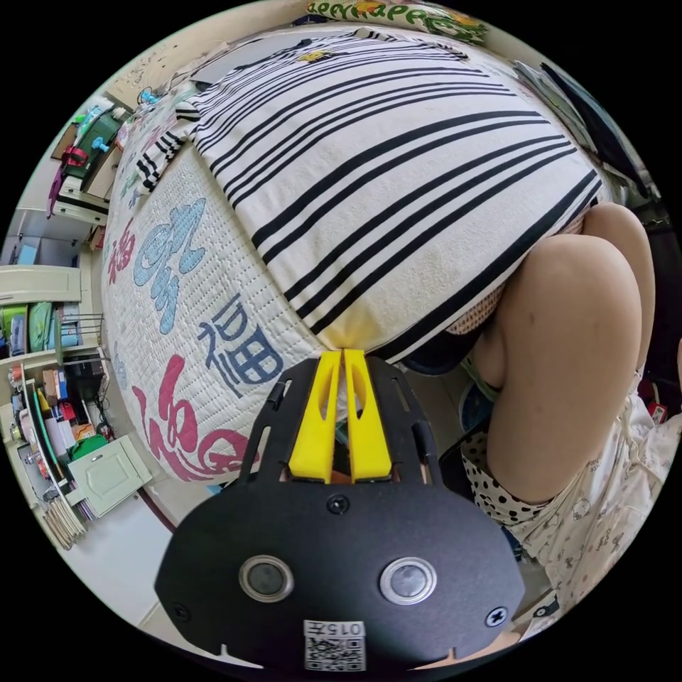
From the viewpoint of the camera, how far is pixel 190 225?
7.17 inches

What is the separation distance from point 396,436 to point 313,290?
131 millimetres

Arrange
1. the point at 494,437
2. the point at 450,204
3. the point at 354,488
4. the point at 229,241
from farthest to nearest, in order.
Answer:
1. the point at 494,437
2. the point at 229,241
3. the point at 450,204
4. the point at 354,488

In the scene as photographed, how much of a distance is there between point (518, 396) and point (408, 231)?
218mm

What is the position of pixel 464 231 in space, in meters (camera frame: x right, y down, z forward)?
(0.102, -0.098, 0.133)

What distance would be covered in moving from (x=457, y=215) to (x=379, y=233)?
7.3cm

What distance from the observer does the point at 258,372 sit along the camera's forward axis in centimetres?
18.6

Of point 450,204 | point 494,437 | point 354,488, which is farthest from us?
point 494,437

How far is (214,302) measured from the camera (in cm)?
18.4

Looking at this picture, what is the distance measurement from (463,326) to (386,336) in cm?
8.3

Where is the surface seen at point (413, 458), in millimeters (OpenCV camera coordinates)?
(25, 39, 62)

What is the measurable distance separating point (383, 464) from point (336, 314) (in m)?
0.127

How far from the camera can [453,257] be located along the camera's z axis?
5.44 inches

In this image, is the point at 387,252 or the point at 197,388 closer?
the point at 387,252

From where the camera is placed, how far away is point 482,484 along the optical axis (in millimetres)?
291

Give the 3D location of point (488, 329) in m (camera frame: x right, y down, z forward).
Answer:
(0.185, -0.022, 0.214)

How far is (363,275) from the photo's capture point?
15.2cm

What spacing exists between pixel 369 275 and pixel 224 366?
170mm

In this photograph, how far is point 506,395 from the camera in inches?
8.38

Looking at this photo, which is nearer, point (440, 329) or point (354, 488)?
point (354, 488)

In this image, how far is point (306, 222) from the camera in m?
0.154

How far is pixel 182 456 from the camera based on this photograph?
197mm
